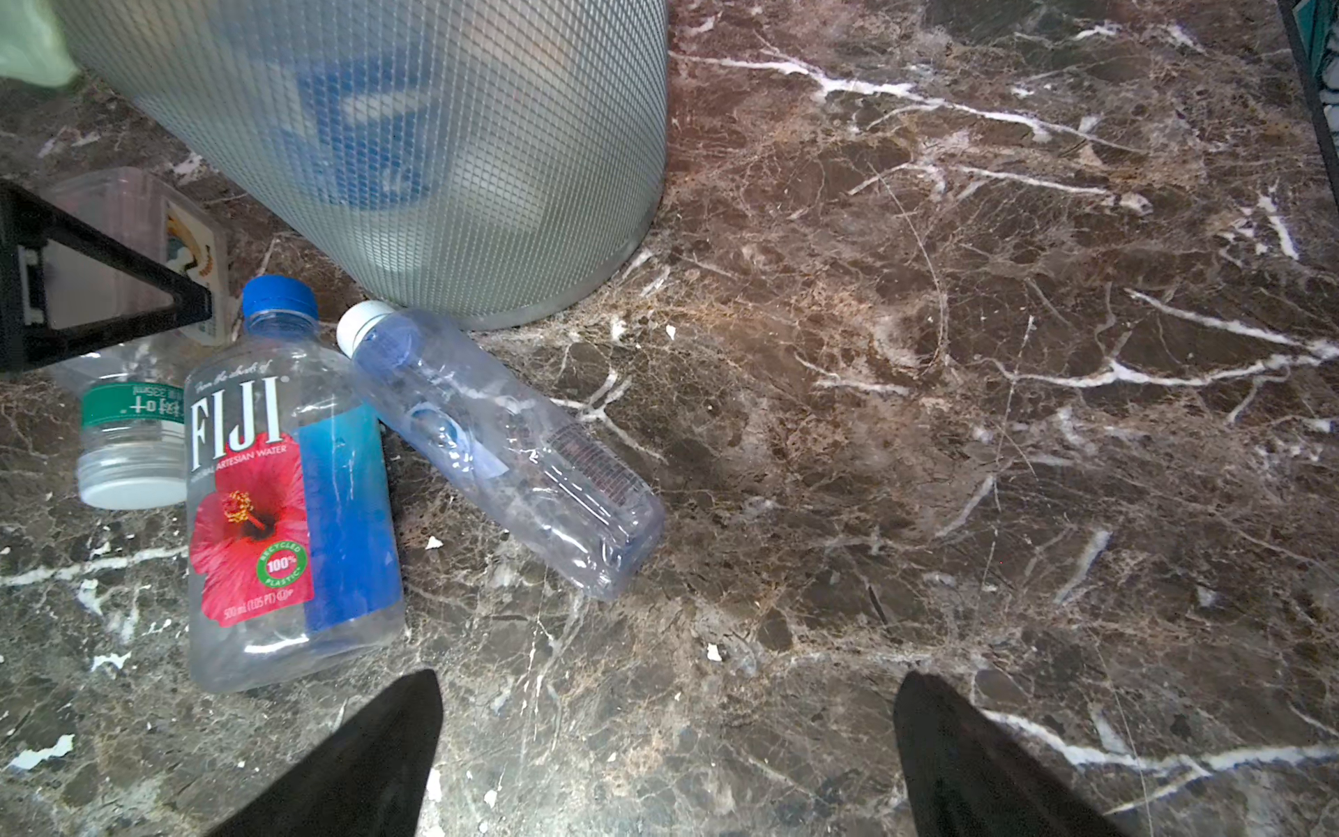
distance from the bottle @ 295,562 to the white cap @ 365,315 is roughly eleven centimetres
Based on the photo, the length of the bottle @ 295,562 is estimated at eighteen centimetres.
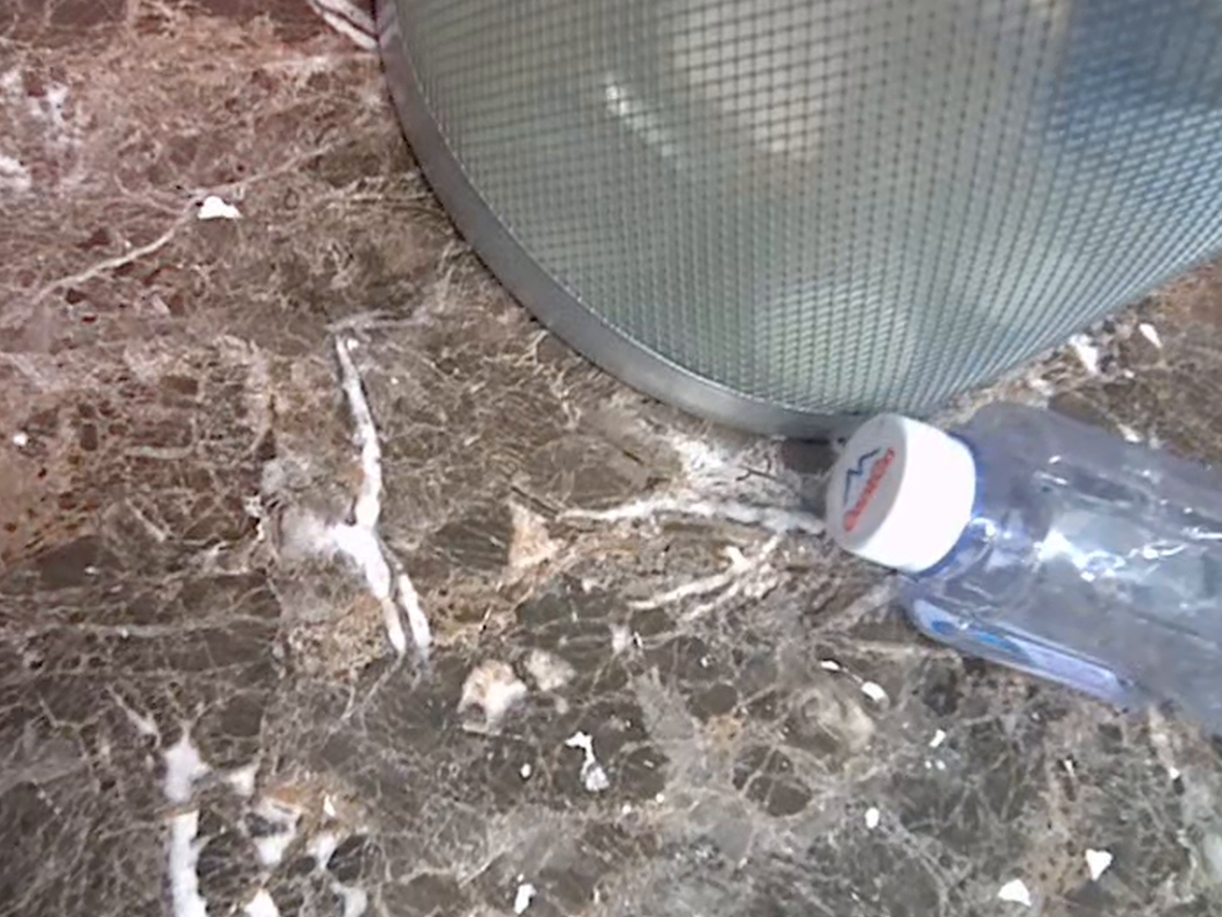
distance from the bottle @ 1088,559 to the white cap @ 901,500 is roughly four centimetres
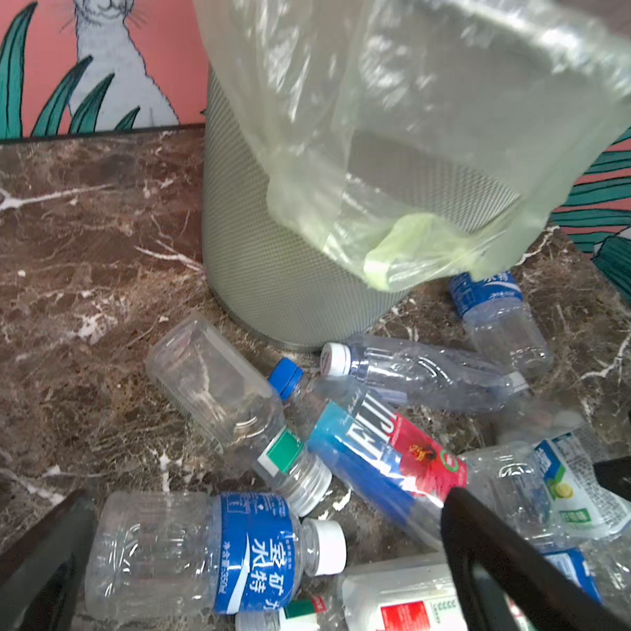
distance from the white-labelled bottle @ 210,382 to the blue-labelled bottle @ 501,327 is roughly thirty-one centimetres
